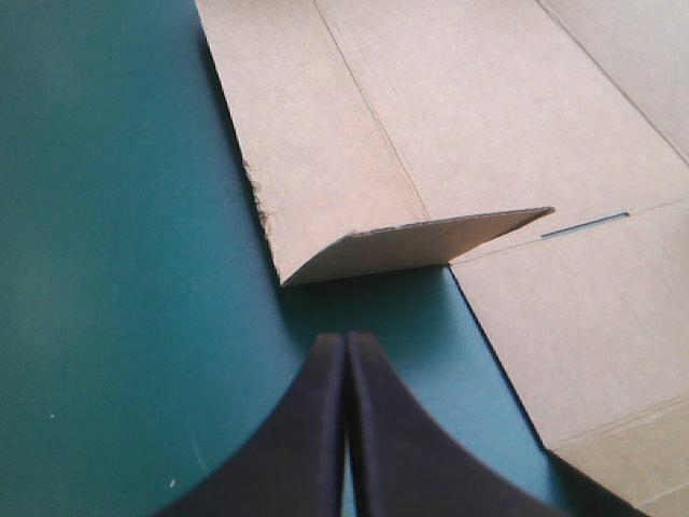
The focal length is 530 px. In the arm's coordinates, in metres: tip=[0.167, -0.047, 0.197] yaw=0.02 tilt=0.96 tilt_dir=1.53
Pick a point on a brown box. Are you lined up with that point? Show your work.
Brown box: at (484, 107)
Going straight down, the gripper lands at: (322, 476)
Offset right in the image ≈ 0.106 m
Offset up in the image ≈ 0.217 m
Image right, in the arm's axes = (cos(yaw), sin(yaw)) = (cos(0.02), sin(0.02)) = (1.000, 0.020)
Image up, in the arm's axes = (-sin(yaw), cos(yaw)) = (-0.020, 1.000)
Move = offset right * image right + offset up * image up = 0.106 * (1.000, 0.020) + 0.217 * (-0.020, 1.000) = (0.102, 0.219) m
Goal = tip + move = (0.167, -0.047) + (0.102, 0.219) = (0.269, 0.172) m
Distance to move = sqrt(0.102^2 + 0.219^2) = 0.242 m
Lined up (within 0.02 m)? 0.242 >= 0.02, so no
